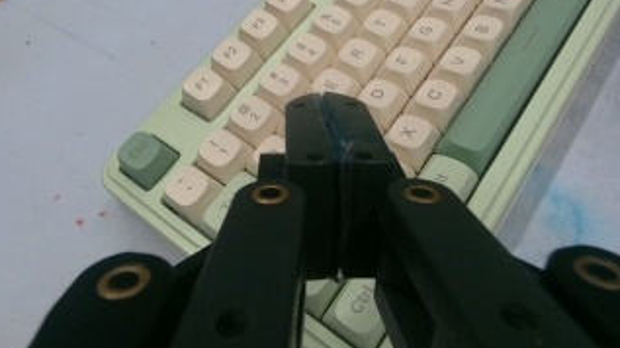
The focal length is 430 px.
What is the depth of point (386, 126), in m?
0.160
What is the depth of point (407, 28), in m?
0.183
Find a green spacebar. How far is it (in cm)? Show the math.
Position in the image: (480, 130)
Edge pixels: (507, 45), (547, 70)
Size in pixels = √((547 - 507)² + (70 - 45)²) = 47 px
Actual size ≈ 1.7 cm
Depth = focal length · actual size / size in pixels = 430 · 1.7 / 47 = 15.6 cm
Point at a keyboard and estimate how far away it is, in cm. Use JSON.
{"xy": [441, 20], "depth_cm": 17.9}
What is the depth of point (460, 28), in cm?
17.8
